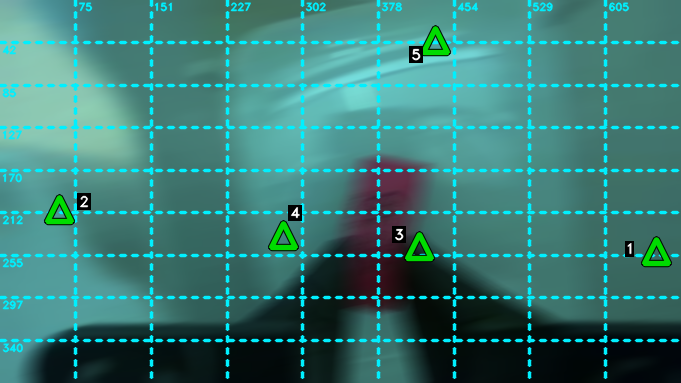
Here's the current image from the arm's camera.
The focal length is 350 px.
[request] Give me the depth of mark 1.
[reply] 129mm
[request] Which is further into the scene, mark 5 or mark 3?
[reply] mark 5
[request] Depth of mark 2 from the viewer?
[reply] 146mm
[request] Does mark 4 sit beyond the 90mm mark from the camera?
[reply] yes
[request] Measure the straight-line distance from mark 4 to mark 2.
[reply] 98mm
